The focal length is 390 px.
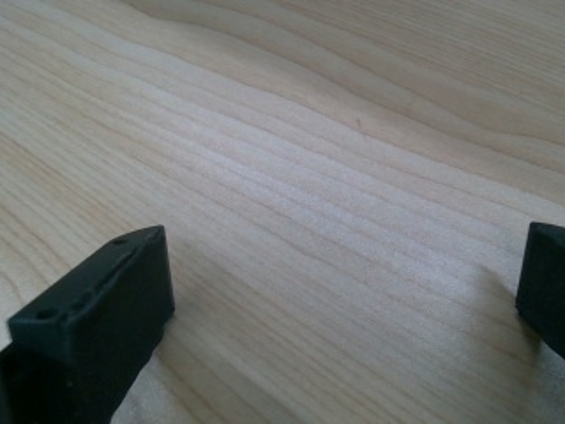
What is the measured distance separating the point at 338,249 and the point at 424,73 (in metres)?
0.076

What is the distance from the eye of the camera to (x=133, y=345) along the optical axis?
0.240 ft

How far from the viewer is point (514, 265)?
3.94 inches

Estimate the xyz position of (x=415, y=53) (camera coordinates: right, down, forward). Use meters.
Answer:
(0.050, -0.059, 0.139)

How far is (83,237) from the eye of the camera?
113 millimetres

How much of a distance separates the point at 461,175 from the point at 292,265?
0.194ft

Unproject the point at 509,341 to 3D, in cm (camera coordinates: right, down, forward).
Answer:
(5.7, 3.2, 9.1)

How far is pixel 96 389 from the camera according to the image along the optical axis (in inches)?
2.48

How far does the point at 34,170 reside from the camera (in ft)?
0.412

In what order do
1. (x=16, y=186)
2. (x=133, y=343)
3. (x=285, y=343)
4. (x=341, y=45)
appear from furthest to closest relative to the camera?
(x=341, y=45)
(x=16, y=186)
(x=285, y=343)
(x=133, y=343)

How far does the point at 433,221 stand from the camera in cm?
10.8

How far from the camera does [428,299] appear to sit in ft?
0.321

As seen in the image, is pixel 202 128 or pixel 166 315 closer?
pixel 166 315

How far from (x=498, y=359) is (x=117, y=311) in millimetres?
86

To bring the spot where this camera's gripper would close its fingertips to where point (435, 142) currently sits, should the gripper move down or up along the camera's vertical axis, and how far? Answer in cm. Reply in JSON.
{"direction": "up", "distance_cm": 2.9}

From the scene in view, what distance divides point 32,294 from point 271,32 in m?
0.118

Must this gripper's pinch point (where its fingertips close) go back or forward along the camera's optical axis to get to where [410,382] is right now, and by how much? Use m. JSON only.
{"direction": "back", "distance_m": 0.022}

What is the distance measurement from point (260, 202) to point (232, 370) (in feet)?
0.152

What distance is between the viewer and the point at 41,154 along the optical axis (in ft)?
0.421

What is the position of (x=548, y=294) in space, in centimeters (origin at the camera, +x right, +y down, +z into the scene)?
(5.3, 1.6, 7.2)

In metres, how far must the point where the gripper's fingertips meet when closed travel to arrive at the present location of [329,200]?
0.011

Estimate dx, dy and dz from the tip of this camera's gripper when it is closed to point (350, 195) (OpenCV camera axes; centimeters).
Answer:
(0.3, -1.1, 0.2)

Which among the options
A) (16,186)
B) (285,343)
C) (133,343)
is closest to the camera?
(133,343)

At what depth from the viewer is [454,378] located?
0.089 m

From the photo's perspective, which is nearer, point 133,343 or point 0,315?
point 133,343

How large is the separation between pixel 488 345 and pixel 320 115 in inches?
3.33

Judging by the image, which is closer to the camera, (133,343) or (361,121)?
(133,343)
